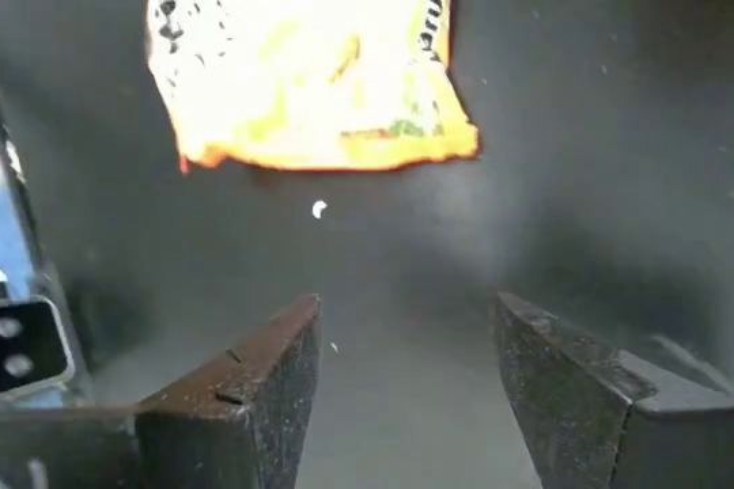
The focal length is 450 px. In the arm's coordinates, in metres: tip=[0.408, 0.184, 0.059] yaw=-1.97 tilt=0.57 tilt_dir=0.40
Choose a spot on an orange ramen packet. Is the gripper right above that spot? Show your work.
Orange ramen packet: at (303, 83)
Going straight down, the gripper lands at: (465, 299)
Offset right in the image: about -0.055 m
Offset up in the image: about 0.079 m
Image right, in the arm's axes = (cos(yaw), sin(yaw)) = (cos(-1.97), sin(-1.97)) = (-0.389, -0.921)
Image up, in the arm's axes = (-sin(yaw), cos(yaw)) = (0.921, -0.389)
Move = offset right * image right + offset up * image up = -0.055 * (-0.389, -0.921) + 0.079 * (0.921, -0.389) = (0.094, 0.020) m
New position = tip + move = (0.408, 0.184) + (0.094, 0.020) = (0.502, 0.204) m
Distance to move = sqrt(0.094^2 + 0.020^2) = 0.096 m
Lined up (within 0.02 m)? 0.096 >= 0.02, so no
